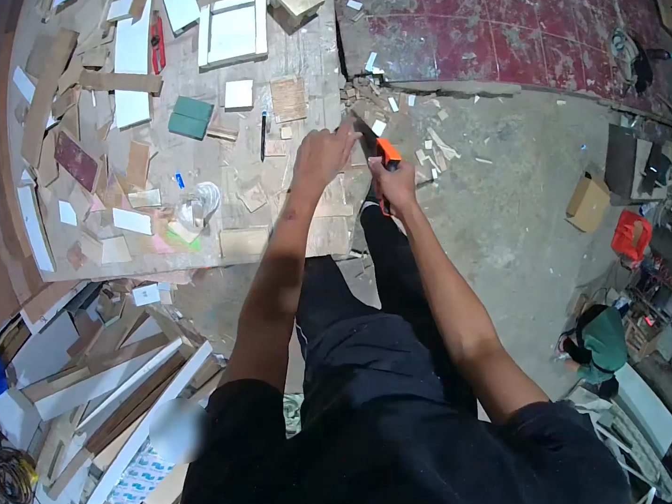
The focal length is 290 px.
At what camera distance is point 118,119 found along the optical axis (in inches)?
18.05

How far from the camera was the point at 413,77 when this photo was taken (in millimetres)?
967

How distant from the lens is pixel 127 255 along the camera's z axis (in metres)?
0.614

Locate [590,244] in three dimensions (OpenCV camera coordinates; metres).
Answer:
(1.774, -0.052, 1.439)

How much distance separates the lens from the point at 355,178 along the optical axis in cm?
129.2

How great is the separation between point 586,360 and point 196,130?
2.713m

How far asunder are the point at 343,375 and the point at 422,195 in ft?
3.566

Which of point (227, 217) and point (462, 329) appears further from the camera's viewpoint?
point (227, 217)

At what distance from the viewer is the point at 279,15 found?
41.1 cm

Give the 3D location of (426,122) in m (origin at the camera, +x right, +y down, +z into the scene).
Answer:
(0.403, -0.587, 1.161)

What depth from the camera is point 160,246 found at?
618 mm

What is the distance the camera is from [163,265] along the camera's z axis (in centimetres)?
63.9

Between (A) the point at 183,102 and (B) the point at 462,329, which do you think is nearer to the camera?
(B) the point at 462,329

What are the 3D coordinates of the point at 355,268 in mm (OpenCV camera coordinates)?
(99, 82, 1447)

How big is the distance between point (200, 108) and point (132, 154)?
8.07 inches

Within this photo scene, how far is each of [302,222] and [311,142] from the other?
0.477ft

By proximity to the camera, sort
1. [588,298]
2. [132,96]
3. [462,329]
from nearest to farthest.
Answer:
[462,329]
[132,96]
[588,298]

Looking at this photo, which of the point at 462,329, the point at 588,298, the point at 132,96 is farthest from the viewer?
the point at 588,298

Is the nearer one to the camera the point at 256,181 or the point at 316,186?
the point at 316,186

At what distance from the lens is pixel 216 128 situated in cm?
50.7

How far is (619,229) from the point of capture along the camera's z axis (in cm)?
135.7

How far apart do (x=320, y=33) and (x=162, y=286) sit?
1567 millimetres

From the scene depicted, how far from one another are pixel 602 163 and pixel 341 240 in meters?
1.816
